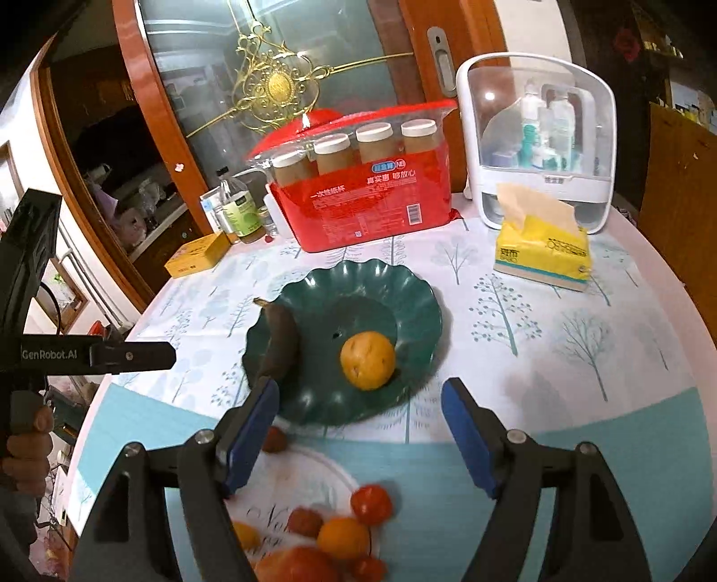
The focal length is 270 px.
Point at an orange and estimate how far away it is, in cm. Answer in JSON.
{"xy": [367, 356], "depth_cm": 24.1}
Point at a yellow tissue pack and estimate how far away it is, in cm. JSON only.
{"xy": [541, 243], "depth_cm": 27.7}
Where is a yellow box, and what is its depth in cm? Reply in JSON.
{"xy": [202, 253], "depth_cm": 56.2}
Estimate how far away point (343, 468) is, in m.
0.220
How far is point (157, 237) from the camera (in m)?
1.206
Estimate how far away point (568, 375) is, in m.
0.213
